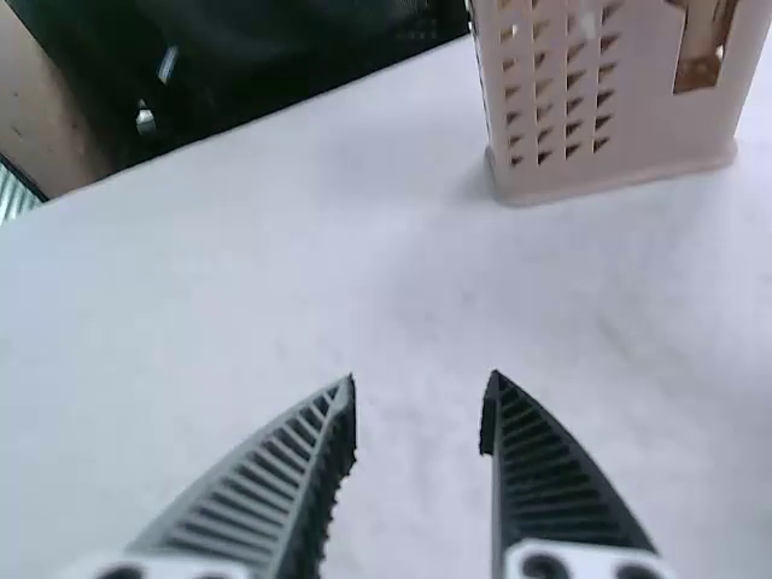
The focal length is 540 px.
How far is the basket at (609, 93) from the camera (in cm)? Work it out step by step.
True size ≈ 13.7 cm
Edge pixels: (484, 101), (743, 101)
Size in pixels = 743 - 484 = 259 px
Depth = focal length × true size / size in pixels = 540 × 13.7 / 259 = 28.6 cm
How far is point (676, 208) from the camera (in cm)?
30.5
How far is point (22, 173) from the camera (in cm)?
99.2
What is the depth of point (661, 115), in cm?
29.2
